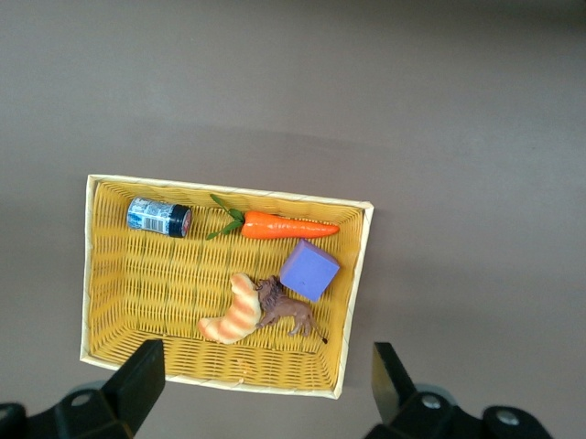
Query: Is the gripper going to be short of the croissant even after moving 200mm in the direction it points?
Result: yes
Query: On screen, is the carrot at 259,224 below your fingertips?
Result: No.
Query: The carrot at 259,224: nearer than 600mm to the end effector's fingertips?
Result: yes
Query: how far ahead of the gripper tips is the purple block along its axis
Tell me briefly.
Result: The approach depth from the fingertips to the purple block is about 323mm.
